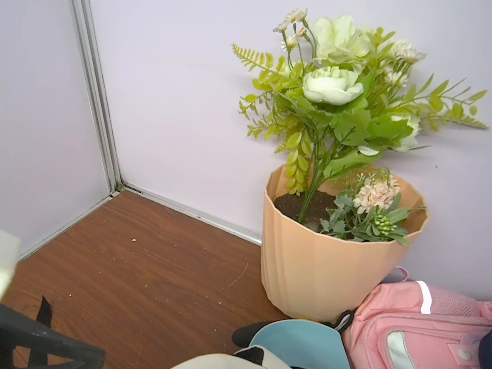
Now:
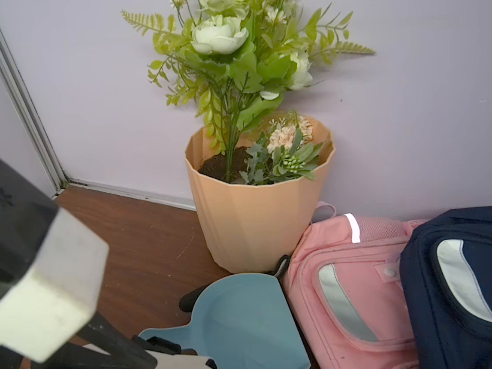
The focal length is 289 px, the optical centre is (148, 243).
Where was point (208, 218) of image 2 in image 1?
[278, 257]
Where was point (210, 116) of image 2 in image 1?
[295, 157]
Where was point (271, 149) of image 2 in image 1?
[358, 203]
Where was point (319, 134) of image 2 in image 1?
[408, 197]
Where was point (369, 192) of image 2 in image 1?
[452, 264]
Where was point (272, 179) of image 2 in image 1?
[355, 234]
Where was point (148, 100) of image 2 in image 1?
[227, 126]
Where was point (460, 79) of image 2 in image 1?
out of view
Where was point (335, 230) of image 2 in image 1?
[406, 295]
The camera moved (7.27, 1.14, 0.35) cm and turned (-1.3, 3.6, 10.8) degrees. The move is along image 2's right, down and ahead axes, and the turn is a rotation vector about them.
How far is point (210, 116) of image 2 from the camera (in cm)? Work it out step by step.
Match in image 1: (295, 157)
Lens distortion: small, but non-square pixels can throw off triangulation
Estimated depth ≈ 42.2 cm
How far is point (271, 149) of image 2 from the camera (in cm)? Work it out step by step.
Match in image 1: (358, 203)
Lens distortion: small, but non-square pixels can throw off triangulation
Estimated depth ≈ 39.2 cm
